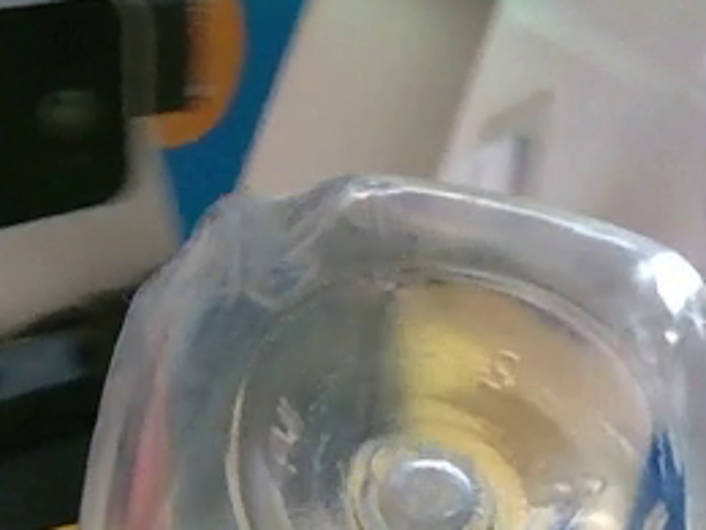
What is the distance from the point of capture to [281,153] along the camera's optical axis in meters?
0.826

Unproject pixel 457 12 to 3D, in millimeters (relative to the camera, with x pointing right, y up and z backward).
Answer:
(87, 209, -868)

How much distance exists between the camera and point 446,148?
88.2 centimetres

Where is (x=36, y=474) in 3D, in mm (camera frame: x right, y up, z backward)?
(-56, -37, -194)

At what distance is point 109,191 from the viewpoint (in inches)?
7.47

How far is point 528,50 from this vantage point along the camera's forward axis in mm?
752

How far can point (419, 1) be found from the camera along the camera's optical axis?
2.804ft

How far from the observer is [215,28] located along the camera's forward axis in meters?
0.794

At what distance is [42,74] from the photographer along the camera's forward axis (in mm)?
171

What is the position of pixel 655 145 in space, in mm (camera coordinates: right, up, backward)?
(169, 67, -586)

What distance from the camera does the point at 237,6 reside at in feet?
2.622

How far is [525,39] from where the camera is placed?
2.495 feet

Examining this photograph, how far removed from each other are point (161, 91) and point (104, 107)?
10 millimetres
